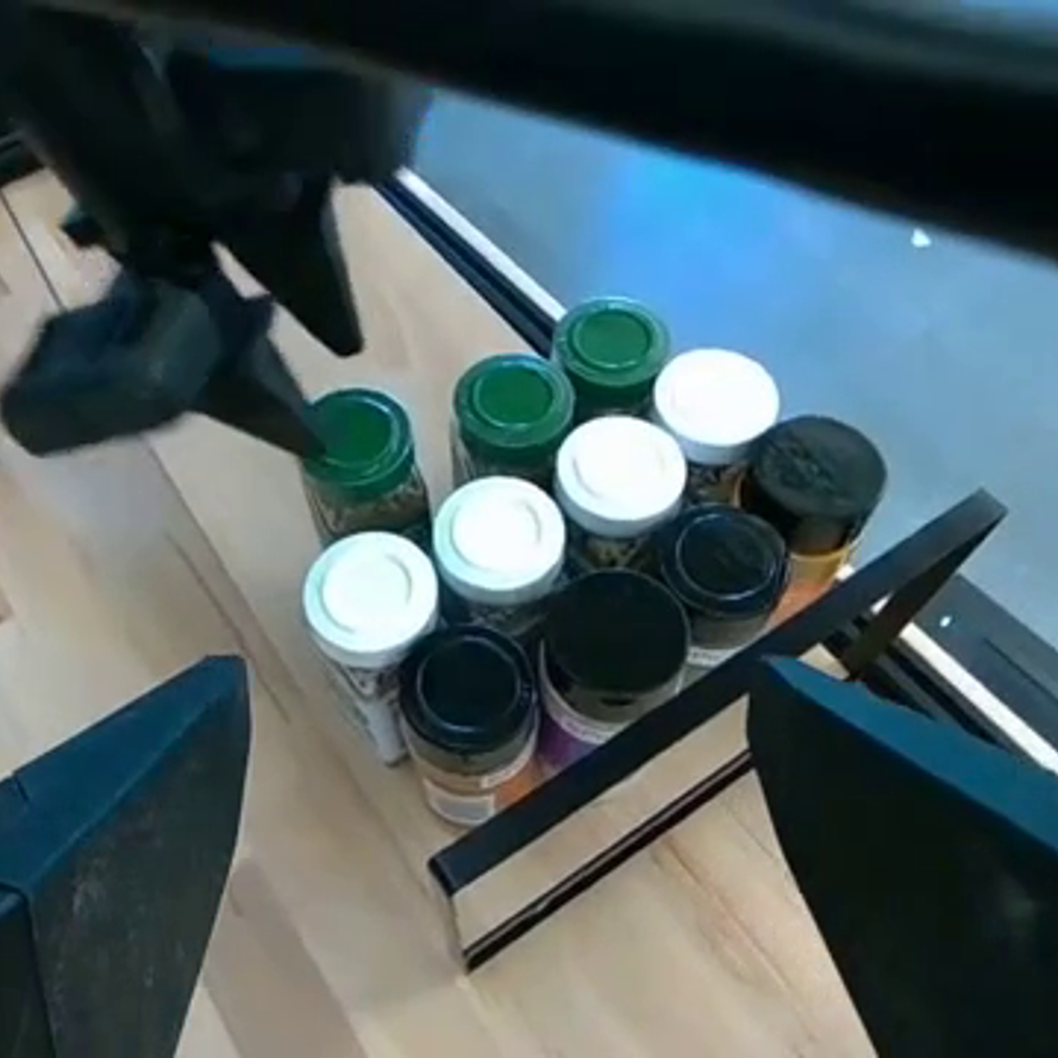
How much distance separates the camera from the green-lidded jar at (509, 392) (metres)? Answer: The depth is 0.354 metres.
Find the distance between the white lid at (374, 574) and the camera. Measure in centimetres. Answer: The white lid at (374, 574) sits about 31.6 centimetres away.
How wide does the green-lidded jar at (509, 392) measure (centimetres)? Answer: Approximately 4.3 centimetres.
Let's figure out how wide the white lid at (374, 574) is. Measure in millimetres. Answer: I'd put it at 44 millimetres.
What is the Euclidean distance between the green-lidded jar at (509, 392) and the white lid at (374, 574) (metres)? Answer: Roughly 0.090 metres.
